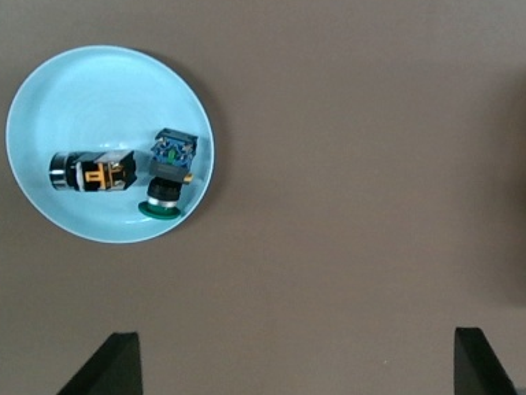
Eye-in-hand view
1. Would lifting the switch at <93, 170> straight up in the picture leave it on the right side of the image?
no
2. If you pull the dish at <99, 85> toward the centre of the photo, on which side of it are you, left or right?
right
